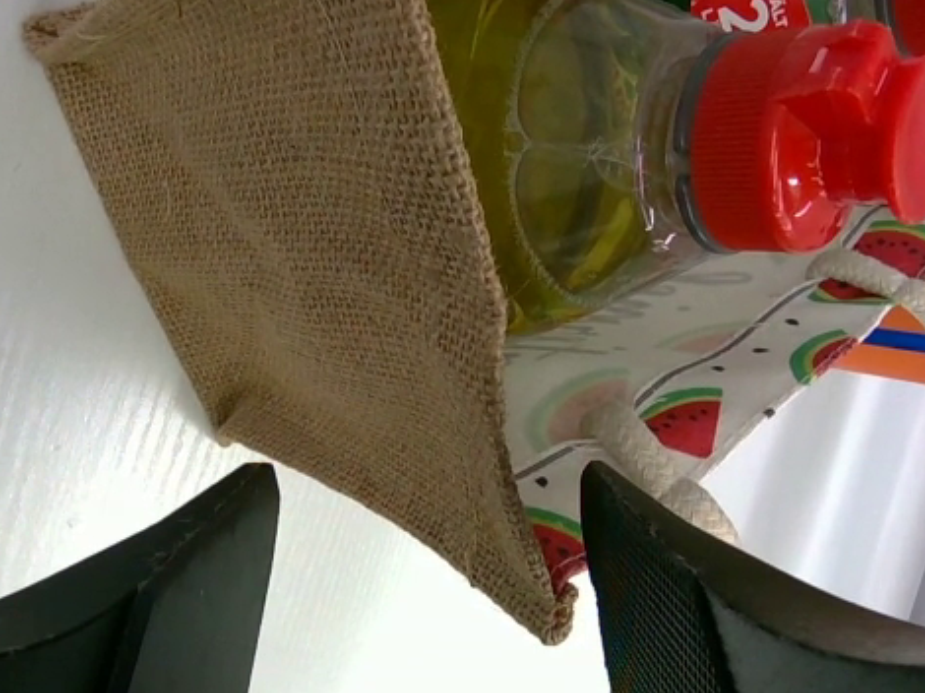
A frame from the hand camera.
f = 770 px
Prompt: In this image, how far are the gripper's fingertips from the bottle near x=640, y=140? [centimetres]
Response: 7.4

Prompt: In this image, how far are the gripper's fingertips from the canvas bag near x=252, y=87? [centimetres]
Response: 8.3

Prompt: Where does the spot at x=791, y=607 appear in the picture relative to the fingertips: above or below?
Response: below

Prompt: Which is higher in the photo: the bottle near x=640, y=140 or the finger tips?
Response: the bottle near x=640, y=140

